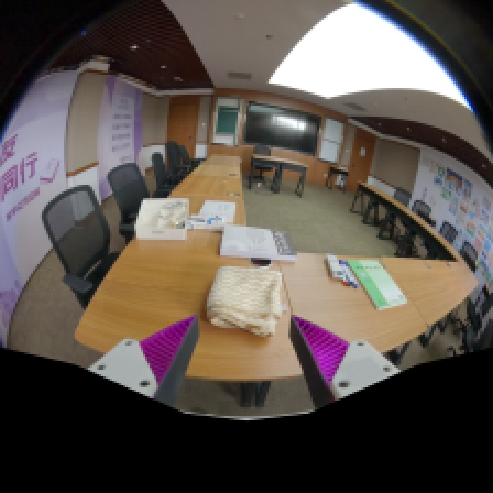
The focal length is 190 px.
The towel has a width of 172 millimeters.
